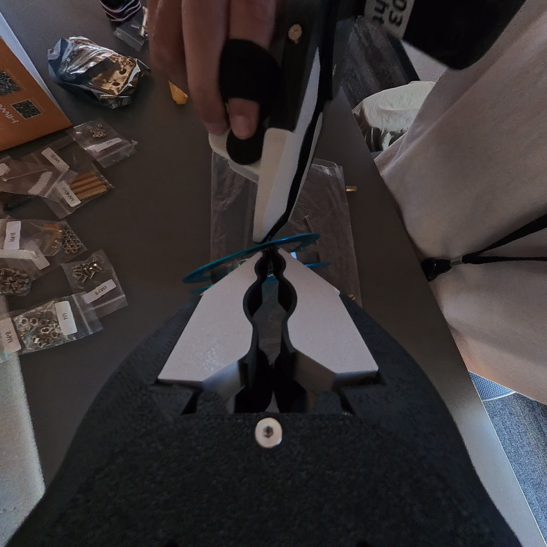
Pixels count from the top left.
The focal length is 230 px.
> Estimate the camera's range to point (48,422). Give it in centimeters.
Point (48,422) is at a depth of 19.7 cm.
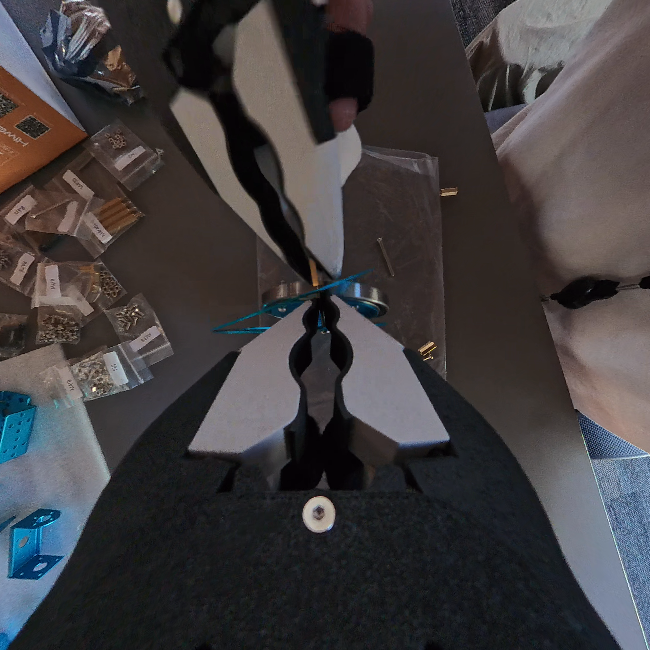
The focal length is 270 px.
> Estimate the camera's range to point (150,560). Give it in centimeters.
Point (150,560) is at a depth of 4.4 cm.
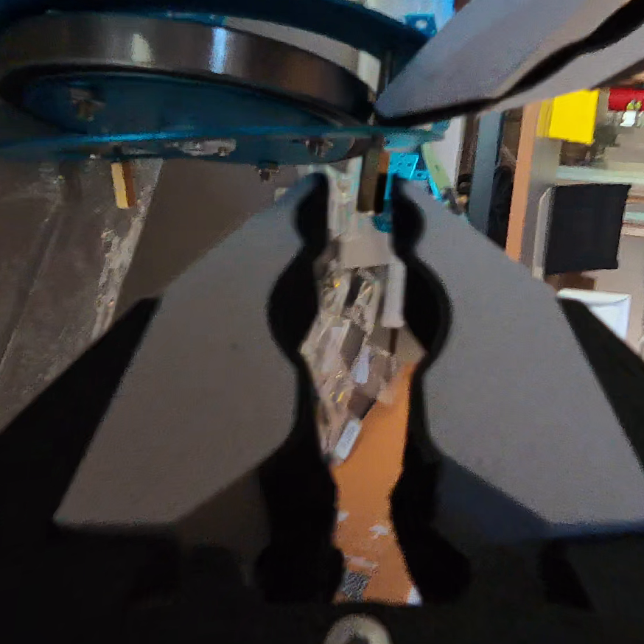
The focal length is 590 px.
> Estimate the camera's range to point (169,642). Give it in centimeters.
Point (169,642) is at a depth of 5.6 cm.
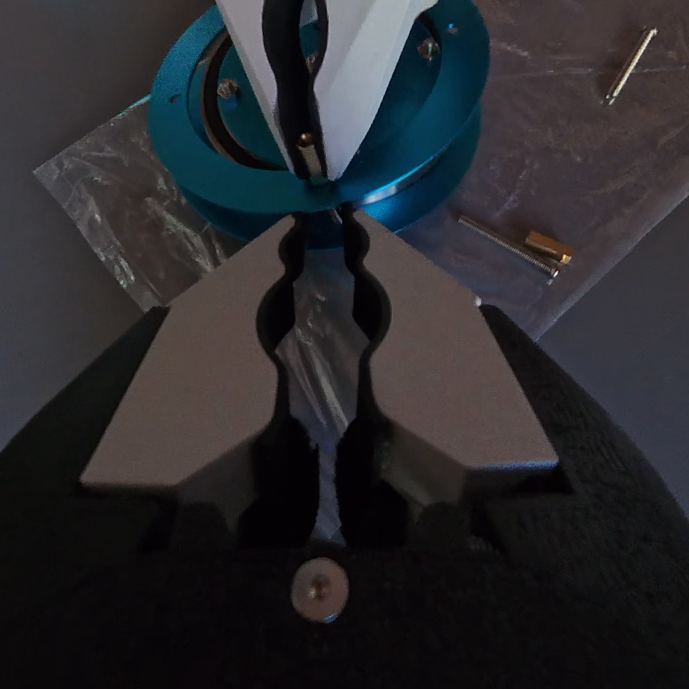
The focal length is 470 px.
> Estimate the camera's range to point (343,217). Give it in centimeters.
Point (343,217) is at a depth of 13.1 cm.
